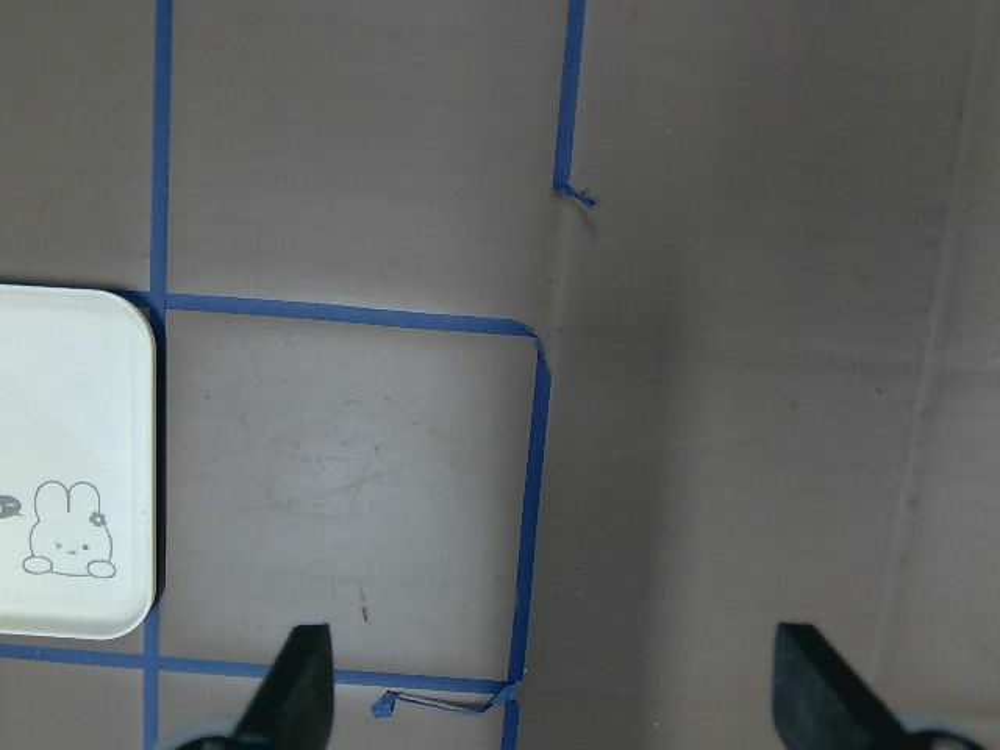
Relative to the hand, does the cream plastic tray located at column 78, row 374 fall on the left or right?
Measured against the claw, the cream plastic tray located at column 78, row 374 lies left.
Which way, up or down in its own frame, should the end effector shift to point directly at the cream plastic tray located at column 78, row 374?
For pointing at the cream plastic tray located at column 78, row 374, the required vertical shift in the end effector's frame is up.
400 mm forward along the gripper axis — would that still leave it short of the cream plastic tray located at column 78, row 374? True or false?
false
